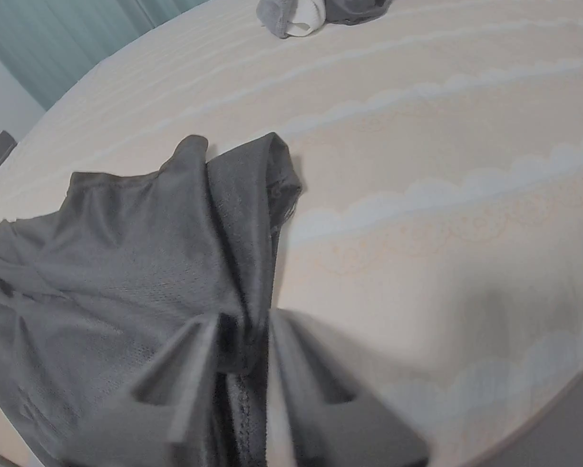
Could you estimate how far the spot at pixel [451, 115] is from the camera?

0.125 metres.

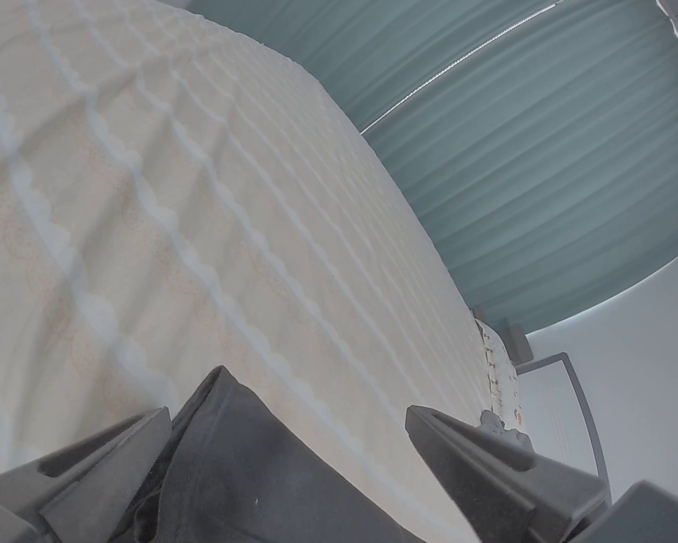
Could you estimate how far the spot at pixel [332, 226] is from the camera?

0.371 metres.

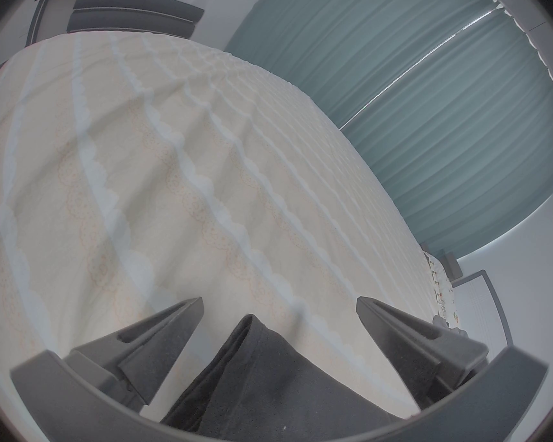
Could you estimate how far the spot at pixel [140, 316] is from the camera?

0.068 metres.

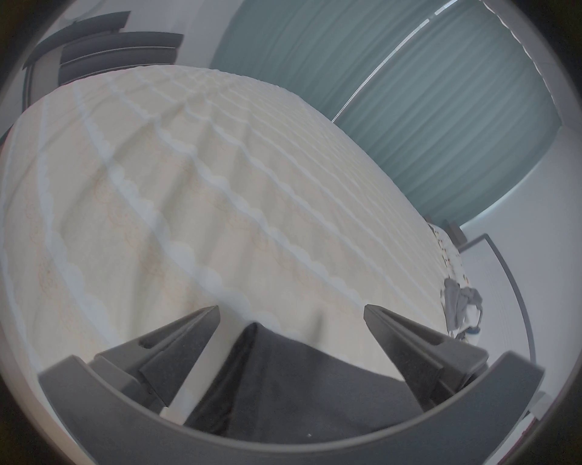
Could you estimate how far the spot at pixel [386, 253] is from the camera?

0.277 metres.

